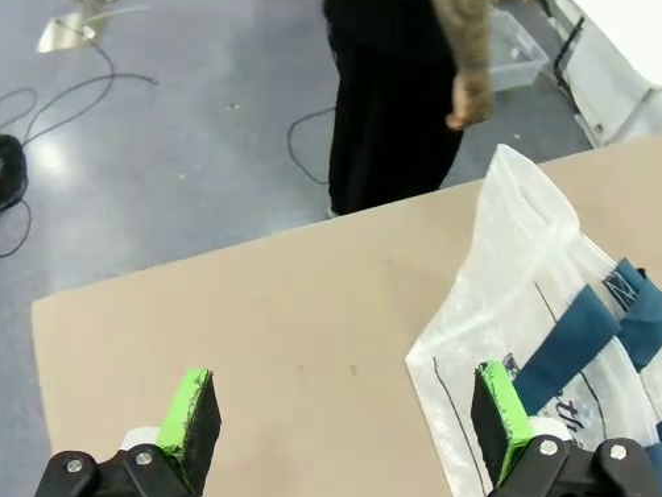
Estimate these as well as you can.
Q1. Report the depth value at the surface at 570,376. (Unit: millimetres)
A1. ~328 mm

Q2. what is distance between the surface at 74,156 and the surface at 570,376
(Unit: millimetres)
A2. ~2027 mm

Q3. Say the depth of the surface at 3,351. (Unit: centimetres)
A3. ~145 cm

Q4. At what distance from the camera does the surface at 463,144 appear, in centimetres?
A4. ~175 cm

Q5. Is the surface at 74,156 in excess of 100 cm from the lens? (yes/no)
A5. yes

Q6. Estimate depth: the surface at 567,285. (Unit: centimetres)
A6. ~31 cm

